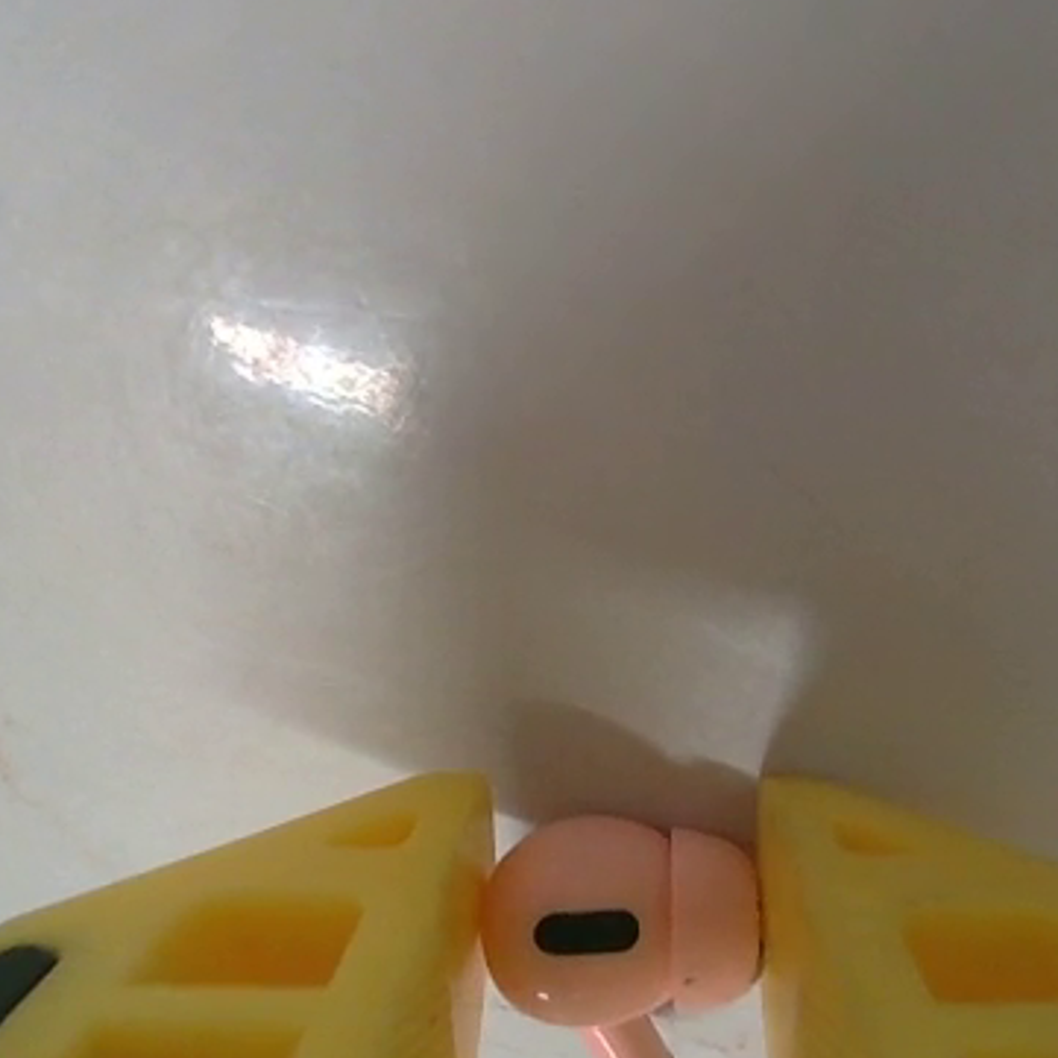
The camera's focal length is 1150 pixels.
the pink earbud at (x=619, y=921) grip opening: 2.0 cm
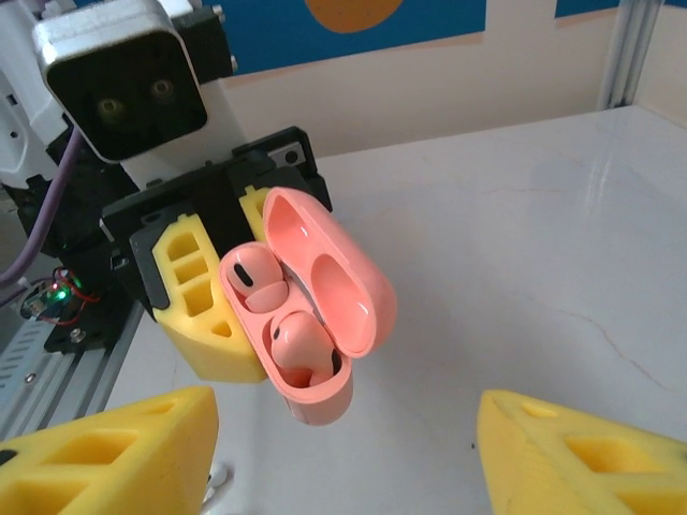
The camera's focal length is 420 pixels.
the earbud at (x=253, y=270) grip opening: 1.5 cm
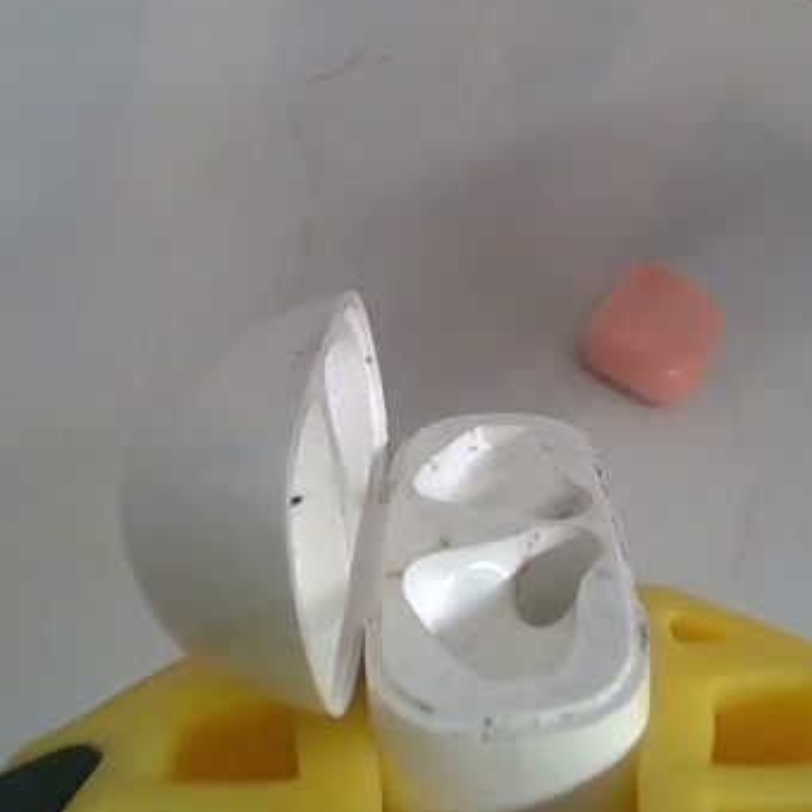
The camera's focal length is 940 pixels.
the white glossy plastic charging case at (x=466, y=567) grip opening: 4.1 cm
